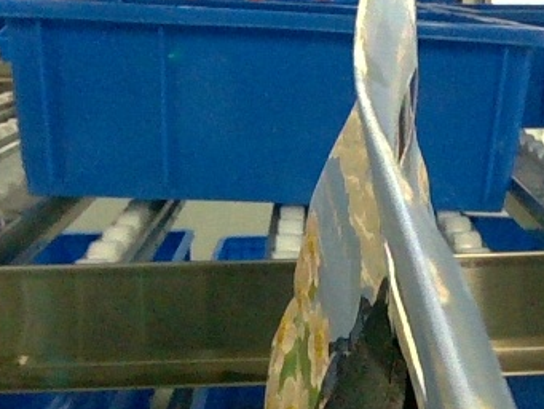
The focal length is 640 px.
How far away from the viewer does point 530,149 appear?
80.3 cm

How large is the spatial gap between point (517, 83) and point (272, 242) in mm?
249

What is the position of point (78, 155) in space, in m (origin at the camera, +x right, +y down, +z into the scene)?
(-0.169, -0.044, 0.587)

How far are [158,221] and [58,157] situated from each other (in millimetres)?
111

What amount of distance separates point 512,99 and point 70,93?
0.38 m

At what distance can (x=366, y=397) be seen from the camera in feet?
0.24

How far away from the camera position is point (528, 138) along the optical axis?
0.84 meters

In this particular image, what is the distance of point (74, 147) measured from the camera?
58.5 cm

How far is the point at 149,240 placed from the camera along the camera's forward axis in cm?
61.1

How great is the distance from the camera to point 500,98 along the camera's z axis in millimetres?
525

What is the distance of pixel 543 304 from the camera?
1.483ft

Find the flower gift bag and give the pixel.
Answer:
(307, 339)

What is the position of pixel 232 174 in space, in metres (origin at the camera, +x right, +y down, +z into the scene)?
(-0.034, -0.027, 0.580)

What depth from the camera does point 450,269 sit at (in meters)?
0.08
